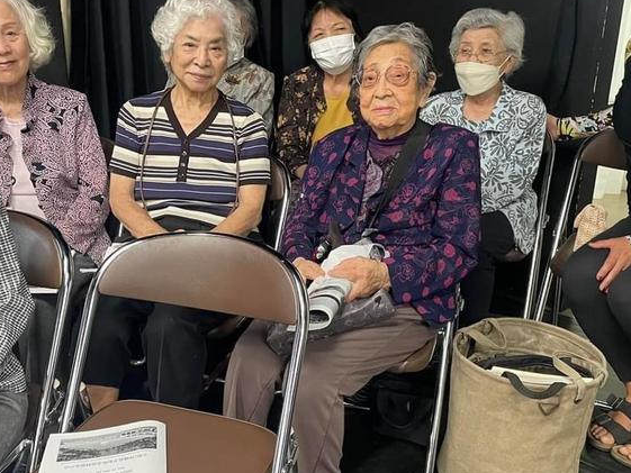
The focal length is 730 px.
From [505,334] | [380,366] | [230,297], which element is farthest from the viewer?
[505,334]

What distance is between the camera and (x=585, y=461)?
8.44ft

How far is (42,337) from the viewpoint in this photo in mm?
2102

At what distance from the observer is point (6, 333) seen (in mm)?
1637

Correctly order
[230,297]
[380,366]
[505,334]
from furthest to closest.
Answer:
[505,334] → [380,366] → [230,297]

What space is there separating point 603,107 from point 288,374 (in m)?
2.26

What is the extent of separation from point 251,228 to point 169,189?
0.31 meters

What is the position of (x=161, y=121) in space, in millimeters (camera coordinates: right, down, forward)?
(-519, -387, 2454)

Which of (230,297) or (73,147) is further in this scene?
(73,147)

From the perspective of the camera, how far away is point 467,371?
7.16 feet

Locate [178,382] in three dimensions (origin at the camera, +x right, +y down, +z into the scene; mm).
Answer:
(-410, 437, 2153)

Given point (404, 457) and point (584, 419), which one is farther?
point (404, 457)

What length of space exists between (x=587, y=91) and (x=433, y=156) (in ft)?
4.53

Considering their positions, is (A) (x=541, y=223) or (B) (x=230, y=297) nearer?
(B) (x=230, y=297)

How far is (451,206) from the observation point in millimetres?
2143

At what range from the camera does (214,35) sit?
7.93ft

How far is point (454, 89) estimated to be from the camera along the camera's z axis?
3594 mm

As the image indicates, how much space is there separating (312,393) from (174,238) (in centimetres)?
56

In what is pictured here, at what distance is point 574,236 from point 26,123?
2.04 meters

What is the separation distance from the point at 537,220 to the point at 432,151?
98cm

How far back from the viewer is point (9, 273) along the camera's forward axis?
1.69 m

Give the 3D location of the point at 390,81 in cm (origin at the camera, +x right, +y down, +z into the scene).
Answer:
(21, -44, 215)

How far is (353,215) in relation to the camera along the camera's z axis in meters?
2.26
